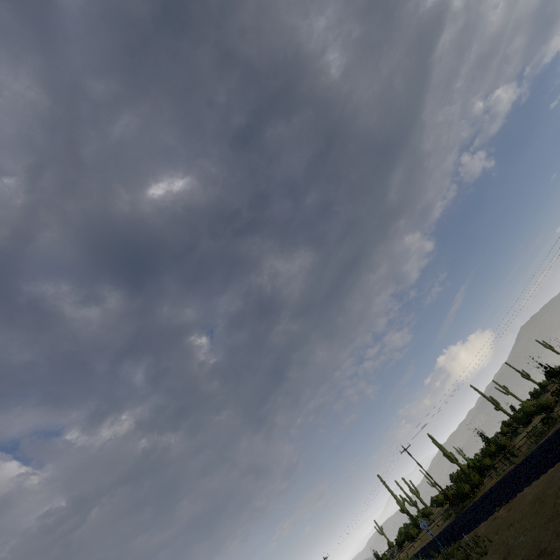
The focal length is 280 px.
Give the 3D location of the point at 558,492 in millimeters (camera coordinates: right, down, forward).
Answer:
(13320, 10142, 13383)

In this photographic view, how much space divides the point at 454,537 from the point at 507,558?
48.1 ft

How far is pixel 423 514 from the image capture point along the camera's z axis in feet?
184

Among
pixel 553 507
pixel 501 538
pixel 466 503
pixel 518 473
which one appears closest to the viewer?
pixel 553 507

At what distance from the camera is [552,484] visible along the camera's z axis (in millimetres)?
14781

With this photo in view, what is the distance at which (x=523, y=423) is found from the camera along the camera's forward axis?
38.1 metres

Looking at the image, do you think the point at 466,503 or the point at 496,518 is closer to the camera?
the point at 496,518

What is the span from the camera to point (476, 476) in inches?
1256

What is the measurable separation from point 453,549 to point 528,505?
8338 millimetres

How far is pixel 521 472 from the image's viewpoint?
21516 millimetres

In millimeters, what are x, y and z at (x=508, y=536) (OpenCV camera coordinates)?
(11907, 13364, 14570)

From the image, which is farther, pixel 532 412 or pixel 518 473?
pixel 532 412

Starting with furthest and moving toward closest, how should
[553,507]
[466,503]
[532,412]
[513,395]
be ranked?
1. [513,395]
2. [532,412]
3. [466,503]
4. [553,507]

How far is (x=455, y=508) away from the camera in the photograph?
118 ft

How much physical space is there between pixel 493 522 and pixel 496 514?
1271mm

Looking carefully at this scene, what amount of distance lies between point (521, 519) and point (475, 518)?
34.5 ft

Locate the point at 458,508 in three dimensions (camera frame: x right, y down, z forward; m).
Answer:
(22.08, 28.37, 34.72)

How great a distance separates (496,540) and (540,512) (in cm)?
383

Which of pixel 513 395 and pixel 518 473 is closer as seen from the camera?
pixel 518 473

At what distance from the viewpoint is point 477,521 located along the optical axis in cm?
2158

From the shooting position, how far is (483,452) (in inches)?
1762

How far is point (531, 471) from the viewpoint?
765 inches

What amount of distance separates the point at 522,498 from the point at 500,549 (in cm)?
452
